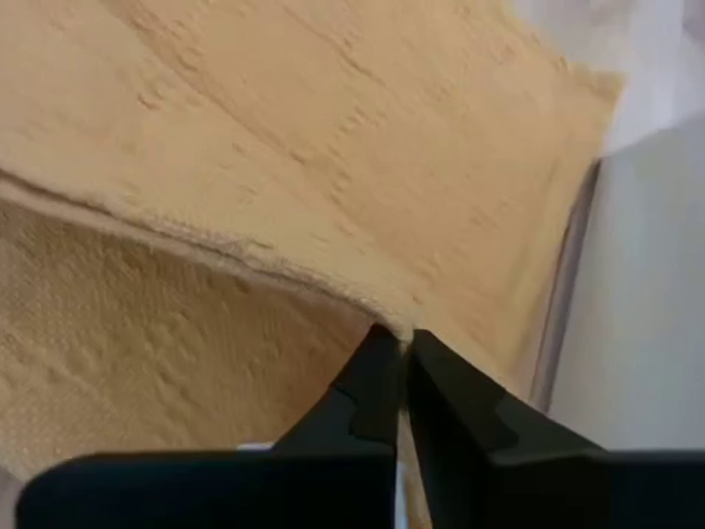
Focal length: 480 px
Q1. If I'm looking through this camera, how far away is pixel (683, 410)?
A1. 15.4 cm

Q2. How far off is pixel (688, 153) from whoever took this picture?
A2. 20.6 cm

Q3. Estimate, in the real 3D scene, the distance from pixel (444, 350) to pixel (688, 153).
A3. 18.4 cm

Q4. Report the depth value at pixel (444, 350).
A4. 9.2 cm

Q5. Compare the depth of pixel (686, 418) and pixel (351, 441); which is closer to the camera?
A5. Pixel (351, 441)

Q6. what is distance between pixel (115, 22) and pixel (683, 410)
A6. 22.5 cm

Q7. Estimate depth: pixel (72, 83).
A7. 14.0 cm

Q8. How long would a straight line from pixel (72, 83) to pixel (351, 441) be?
A8. 13.8 cm

